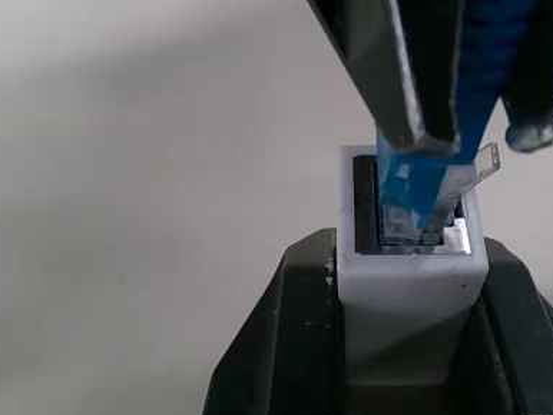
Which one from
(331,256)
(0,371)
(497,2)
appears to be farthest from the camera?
(0,371)

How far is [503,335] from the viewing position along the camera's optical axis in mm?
63

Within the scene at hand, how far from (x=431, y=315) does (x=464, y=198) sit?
0.02 metres

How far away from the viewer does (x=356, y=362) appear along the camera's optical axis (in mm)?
80

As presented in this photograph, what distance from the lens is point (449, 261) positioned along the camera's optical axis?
0.220 feet

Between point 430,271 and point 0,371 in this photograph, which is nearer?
point 430,271

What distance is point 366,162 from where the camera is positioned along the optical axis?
7.8 cm

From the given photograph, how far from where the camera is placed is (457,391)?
7.6 cm

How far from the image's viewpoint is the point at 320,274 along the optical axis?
0.237 feet

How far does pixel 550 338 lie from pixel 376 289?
21 millimetres

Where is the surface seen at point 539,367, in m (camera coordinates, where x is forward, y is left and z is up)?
(0.060, -0.029, -0.018)

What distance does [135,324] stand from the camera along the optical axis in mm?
104

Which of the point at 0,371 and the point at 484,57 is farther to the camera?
the point at 0,371

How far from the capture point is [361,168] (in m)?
0.08

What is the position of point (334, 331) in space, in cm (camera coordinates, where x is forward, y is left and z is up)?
(6.6, -0.7, -1.4)

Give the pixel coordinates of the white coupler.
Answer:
[414,268]
